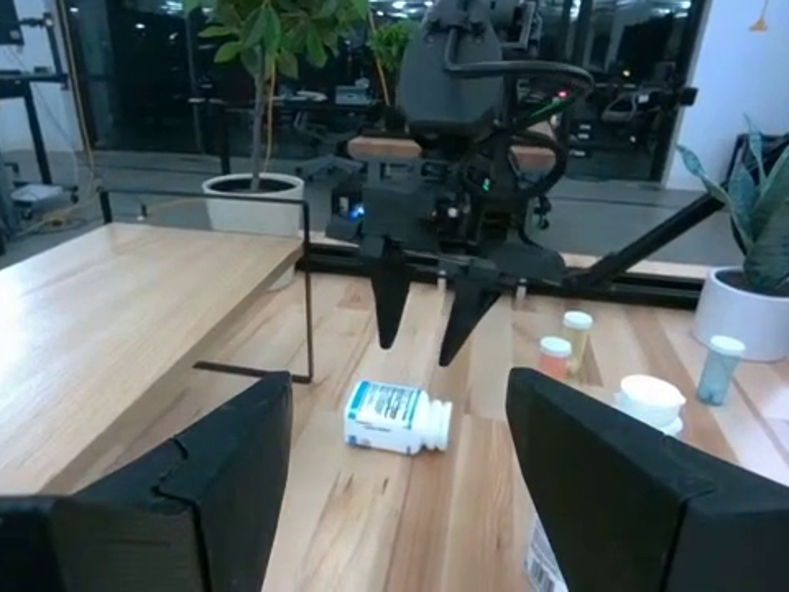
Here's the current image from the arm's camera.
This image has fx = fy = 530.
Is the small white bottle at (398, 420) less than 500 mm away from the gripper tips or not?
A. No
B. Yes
B.

